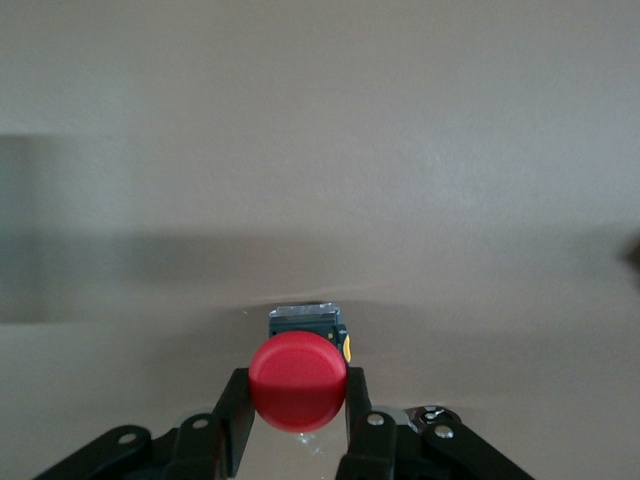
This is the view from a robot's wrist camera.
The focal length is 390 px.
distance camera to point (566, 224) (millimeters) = 244
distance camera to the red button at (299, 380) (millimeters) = 153
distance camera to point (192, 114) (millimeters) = 228
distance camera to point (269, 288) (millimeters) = 241
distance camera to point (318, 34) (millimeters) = 227
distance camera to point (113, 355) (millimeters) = 241
